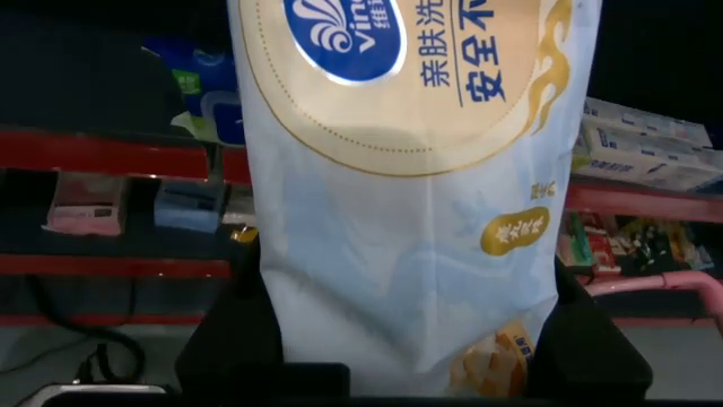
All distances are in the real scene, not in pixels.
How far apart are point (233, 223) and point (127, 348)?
644 mm

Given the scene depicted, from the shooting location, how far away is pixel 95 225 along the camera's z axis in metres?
0.686

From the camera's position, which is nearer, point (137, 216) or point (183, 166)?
point (183, 166)

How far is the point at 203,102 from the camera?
12.46 inches

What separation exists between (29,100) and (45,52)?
0.061m

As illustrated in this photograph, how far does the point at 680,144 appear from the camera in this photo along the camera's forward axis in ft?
1.510

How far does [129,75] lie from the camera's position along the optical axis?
39.5cm

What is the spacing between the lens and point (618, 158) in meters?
0.437

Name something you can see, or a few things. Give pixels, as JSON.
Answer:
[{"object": "pink cart rail", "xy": [672, 282]}, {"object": "big white tissue pack", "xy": [418, 170]}]

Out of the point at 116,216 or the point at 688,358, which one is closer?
the point at 116,216

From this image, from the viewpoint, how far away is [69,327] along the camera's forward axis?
1006 millimetres

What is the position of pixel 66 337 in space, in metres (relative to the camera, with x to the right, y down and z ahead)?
(-0.794, 0.368, 1.052)

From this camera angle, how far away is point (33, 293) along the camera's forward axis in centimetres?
97.1

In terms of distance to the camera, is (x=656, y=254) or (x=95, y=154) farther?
(x=656, y=254)

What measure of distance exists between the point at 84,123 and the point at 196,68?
0.153 metres

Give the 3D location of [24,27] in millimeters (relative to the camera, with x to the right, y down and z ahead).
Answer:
(-336, -181, 392)

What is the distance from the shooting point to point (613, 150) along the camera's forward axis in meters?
0.427

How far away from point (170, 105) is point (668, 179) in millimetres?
595
